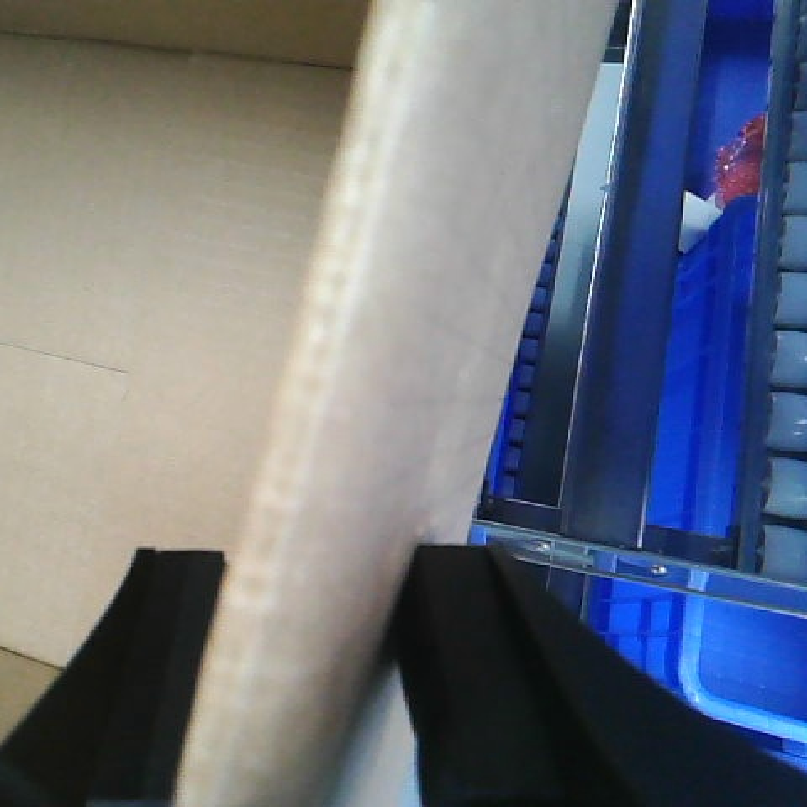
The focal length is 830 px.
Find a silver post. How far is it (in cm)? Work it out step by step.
Pixel: (629, 303)
Edge pixels: (595, 264), (675, 275)
Span in the image = √((675 − 595)² + (275 − 264)²) = 81 px
Actual span ≈ 4.3 cm
Distance = focal length × actual span / span in the image = 830 × 4.3 / 81 = 44.1 cm
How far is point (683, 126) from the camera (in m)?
0.483
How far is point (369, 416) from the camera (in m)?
0.076
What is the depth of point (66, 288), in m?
0.350
